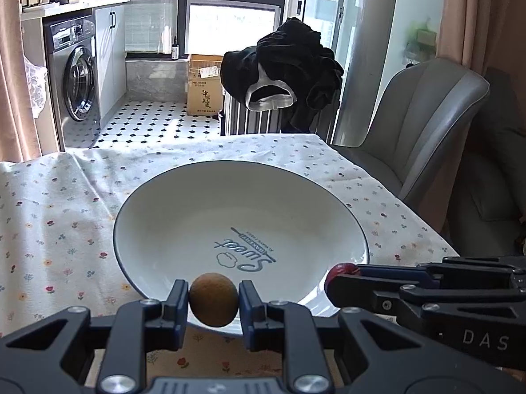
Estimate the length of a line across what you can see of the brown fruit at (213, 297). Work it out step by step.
Physical size ≈ 2.4 cm
Edge pixels: (213, 272), (213, 327)
Apparent size = 327 − 272 = 55 px
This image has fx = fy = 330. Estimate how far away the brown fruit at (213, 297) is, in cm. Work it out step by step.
Distance = focal length × physical size / apparent size = 330 × 2.4 / 55 = 14.4 cm
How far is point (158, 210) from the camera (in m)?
0.293
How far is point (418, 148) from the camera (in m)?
0.874
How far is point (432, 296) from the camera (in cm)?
11.9
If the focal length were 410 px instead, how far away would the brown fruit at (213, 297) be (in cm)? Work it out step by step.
Distance = focal length × physical size / apparent size = 410 × 2.4 / 55 = 17.9 cm
